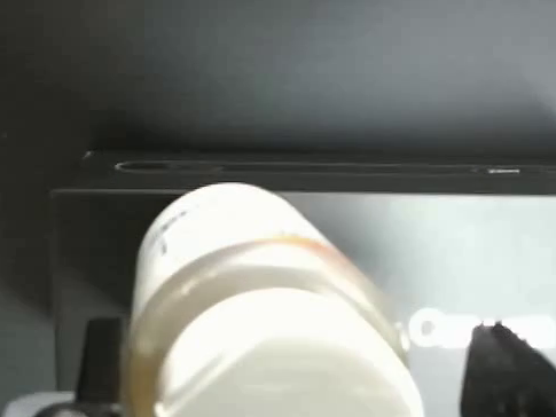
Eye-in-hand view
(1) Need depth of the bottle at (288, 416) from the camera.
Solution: Around 13.9 centimetres.
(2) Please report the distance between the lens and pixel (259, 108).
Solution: Around 32.8 centimetres.
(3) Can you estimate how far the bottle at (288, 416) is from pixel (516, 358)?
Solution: Around 4.2 centimetres.
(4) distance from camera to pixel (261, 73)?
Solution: Around 32.6 centimetres.
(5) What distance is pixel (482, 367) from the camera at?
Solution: Around 16.4 centimetres.
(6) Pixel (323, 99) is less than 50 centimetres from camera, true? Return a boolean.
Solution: True
